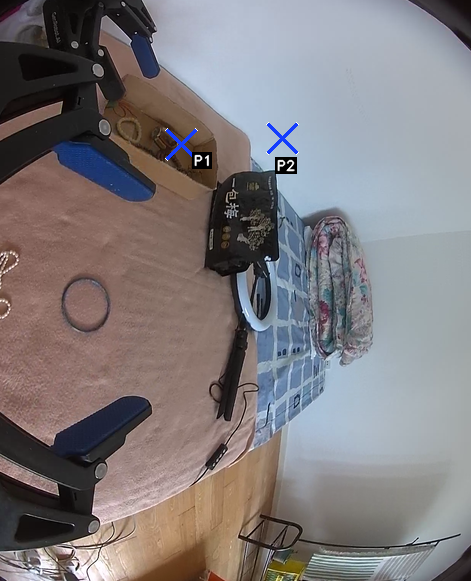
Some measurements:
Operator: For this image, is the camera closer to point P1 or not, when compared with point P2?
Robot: Yes
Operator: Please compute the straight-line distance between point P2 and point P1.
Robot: 44.4 centimeters
